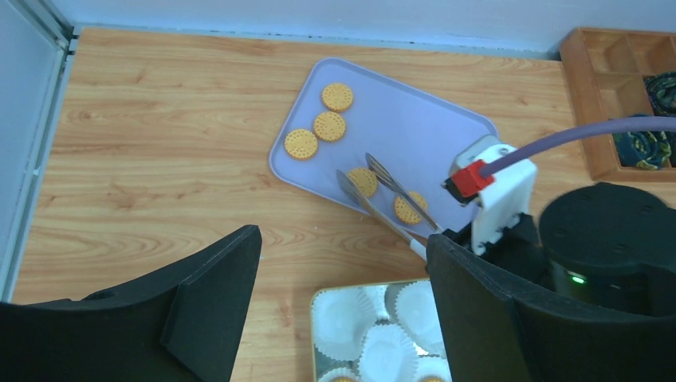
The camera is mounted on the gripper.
In this picture, the lilac tray at (446, 135) is left of the gripper or right?
=> right
Along the gripper's pointing direction, would the lilac tray at (446, 135) lie beyond a 100 mm advance? (yes/no)
=> yes
